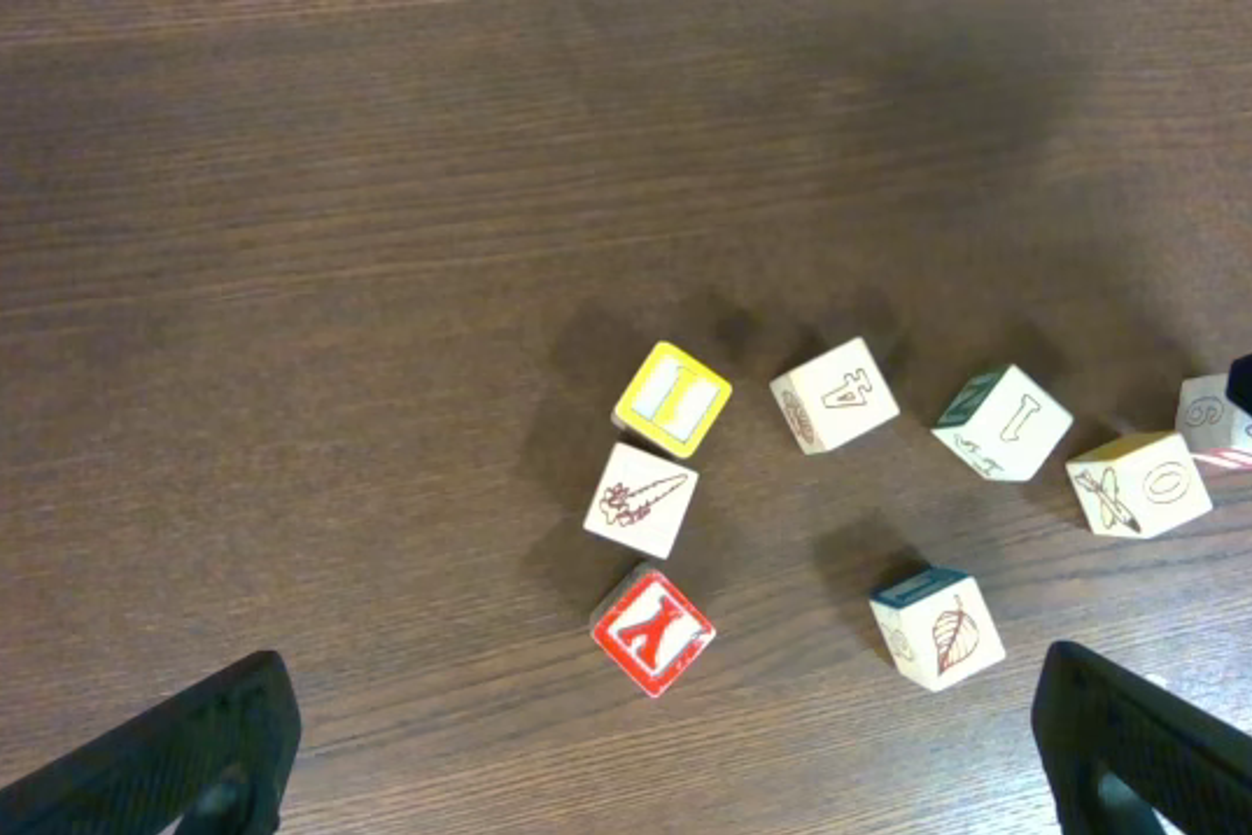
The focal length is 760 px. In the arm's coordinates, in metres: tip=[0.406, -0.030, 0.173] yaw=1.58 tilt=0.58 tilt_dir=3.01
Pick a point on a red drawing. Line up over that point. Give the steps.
Red drawing: at (619, 497)
Spot straight below the gripper: (625, 581)
Offset right in the image ≈ -0.003 m
Offset up in the image ≈ 0.027 m
Image right, in the arm's axes = (cos(yaw), sin(yaw)) = (cos(1.58), sin(1.58)) = (-0.009, 1.000)
Image up, in the arm's axes = (-sin(yaw), cos(yaw)) = (-1.000, -0.009)
Move = offset right × image right + offset up × image up = -0.003 × (-0.009, 1.000) + 0.027 × (-1.000, -0.009) = (-0.027, -0.003) m
New position = tip + move = (0.406, -0.030) + (-0.027, -0.003) = (0.379, -0.033) m
Length of the move = √((-0.027)² + (-0.003)²) = 0.027 m
Lined up before moving (within 0.02 m)? 0.027 ≥ 0.02, so no
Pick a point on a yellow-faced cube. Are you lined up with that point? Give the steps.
Yellow-faced cube: at (672, 404)
Spot straight below the gripper: (625, 581)
Offset right in the image ≈ 0.015 m
Offset up in the image ≈ 0.058 m
Image right, in the arm's axes = (cos(yaw), sin(yaw)) = (cos(1.58), sin(1.58)) = (-0.009, 1.000)
Image up, in the arm's axes = (-sin(yaw), cos(yaw)) = (-1.000, -0.009)
Move = offset right × image right + offset up × image up = 0.015 × (-0.009, 1.000) + 0.058 × (-1.000, -0.009) = (-0.058, 0.014) m
New position = tip + move = (0.406, -0.030) + (-0.058, 0.014) = (0.348, -0.016) m
Length of the move = √((-0.058)² + 0.014²) = 0.060 m
Lined up (within 0.02 m)? 0.060 ≥ 0.02, so no
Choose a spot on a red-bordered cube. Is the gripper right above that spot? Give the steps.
Red-bordered cube: at (651, 628)
Spot straight below the gripper: (625, 581)
Offset right in the image ≈ 0.009 m
Offset up in the image ≈ -0.015 m
Image right, in the arm's axes = (cos(yaw), sin(yaw)) = (cos(1.58), sin(1.58)) = (-0.009, 1.000)
Image up, in the arm's axes = (-sin(yaw), cos(yaw)) = (-1.000, -0.009)
Move = offset right × image right + offset up × image up = 0.009 × (-0.009, 1.000) + (-0.015) × (-1.000, -0.009) = (0.015, 0.009) m
New position = tip + move = (0.406, -0.030) + (0.015, 0.009) = (0.421, -0.021) m
Length of the move = √(0.015² + 0.009²) = 0.017 m
Lined up (within 0.02 m)? 0.017 < 0.02, so yes
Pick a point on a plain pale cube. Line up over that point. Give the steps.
Plain pale cube: at (1138, 481)
Spot straight below the gripper: (625, 581)
Offset right in the image ≈ 0.182 m
Offset up in the image ≈ 0.035 m
Image right, in the arm's axes = (cos(yaw), sin(yaw)) = (cos(1.58), sin(1.58)) = (-0.009, 1.000)
Image up, in the arm's axes = (-sin(yaw), cos(yaw)) = (-1.000, -0.009)
Move = offset right × image right + offset up × image up = 0.182 × (-0.009, 1.000) + 0.035 × (-1.000, -0.009) = (-0.037, 0.182) m
New position = tip + move = (0.406, -0.030) + (-0.037, 0.182) = (0.369, 0.152) m
Length of the move = √((-0.037)² + 0.182²) = 0.186 m
Lined up before moving (within 0.02 m)? 0.186 ≥ 0.02, so no
